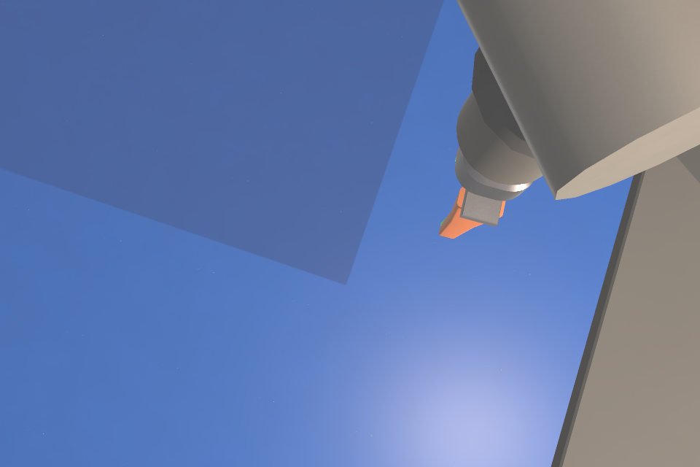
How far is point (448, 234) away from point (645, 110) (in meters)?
0.301

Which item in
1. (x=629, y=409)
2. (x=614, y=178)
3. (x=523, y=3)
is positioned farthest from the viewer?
(x=629, y=409)

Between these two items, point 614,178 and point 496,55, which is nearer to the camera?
point 496,55

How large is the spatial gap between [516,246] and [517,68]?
1.037 meters

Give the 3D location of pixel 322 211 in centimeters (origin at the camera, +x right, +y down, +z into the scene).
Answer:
(-4.2, -3.3, 136.1)

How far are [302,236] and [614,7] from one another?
1065 millimetres

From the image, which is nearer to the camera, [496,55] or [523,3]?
[523,3]

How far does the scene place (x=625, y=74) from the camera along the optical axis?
0.302 metres

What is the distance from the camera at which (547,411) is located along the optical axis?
130.0 cm

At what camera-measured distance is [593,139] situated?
312 millimetres

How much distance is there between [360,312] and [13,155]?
0.599 metres

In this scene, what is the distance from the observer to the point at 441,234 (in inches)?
23.65

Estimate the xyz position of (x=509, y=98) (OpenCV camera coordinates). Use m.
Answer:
(0.064, -0.054, 0.354)

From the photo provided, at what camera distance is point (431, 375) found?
4.298 feet

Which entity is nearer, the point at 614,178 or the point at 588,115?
the point at 588,115

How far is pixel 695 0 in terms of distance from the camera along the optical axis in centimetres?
30.0

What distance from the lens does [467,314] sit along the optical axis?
4.359ft

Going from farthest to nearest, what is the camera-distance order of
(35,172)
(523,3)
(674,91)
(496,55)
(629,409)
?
(35,172)
(629,409)
(496,55)
(523,3)
(674,91)

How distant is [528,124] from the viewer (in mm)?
341

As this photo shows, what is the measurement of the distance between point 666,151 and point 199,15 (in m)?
1.173

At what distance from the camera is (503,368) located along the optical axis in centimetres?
131.2

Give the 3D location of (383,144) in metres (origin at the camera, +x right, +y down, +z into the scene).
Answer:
(0.053, -0.140, 1.383)

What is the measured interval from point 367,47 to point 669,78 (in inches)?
45.27
